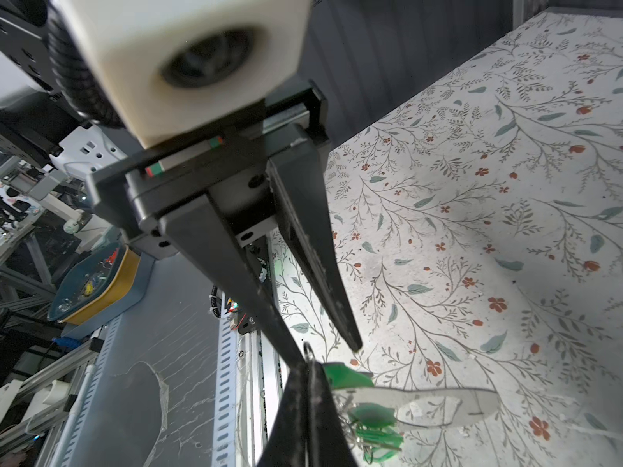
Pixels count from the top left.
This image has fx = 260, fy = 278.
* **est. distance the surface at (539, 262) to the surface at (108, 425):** 713 millimeters.
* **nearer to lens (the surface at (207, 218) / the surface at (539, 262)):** The surface at (207, 218).
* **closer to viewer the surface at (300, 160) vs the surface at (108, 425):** The surface at (300, 160).
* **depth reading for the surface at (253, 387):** 381 millimeters.
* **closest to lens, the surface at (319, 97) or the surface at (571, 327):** The surface at (319, 97).
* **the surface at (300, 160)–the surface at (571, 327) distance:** 312 millimeters.
